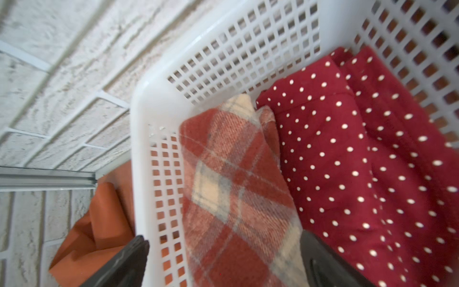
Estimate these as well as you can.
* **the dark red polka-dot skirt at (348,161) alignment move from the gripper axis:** right 9 cm; up 2 cm
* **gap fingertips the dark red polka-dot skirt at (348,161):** 11 cm
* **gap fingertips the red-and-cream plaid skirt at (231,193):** 5 cm
